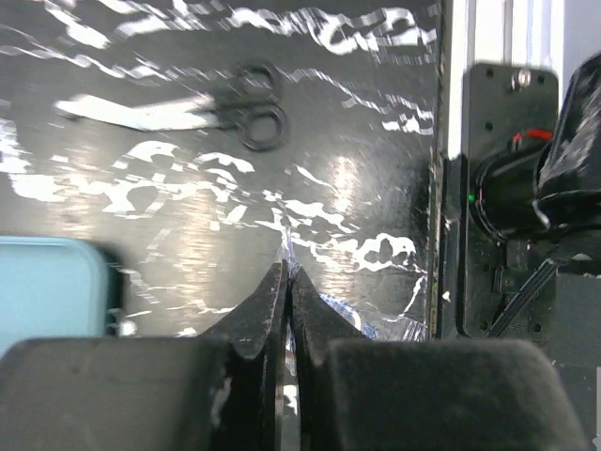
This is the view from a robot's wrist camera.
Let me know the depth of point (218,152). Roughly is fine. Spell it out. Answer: Twenty-five centimetres
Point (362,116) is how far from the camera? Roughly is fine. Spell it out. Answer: Twenty-six centimetres
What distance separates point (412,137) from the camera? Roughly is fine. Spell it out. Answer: Twenty-six centimetres
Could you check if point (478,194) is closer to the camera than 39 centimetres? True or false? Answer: True
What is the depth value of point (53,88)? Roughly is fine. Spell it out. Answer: Twenty-four centimetres
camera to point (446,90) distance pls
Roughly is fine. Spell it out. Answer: Twenty-seven centimetres
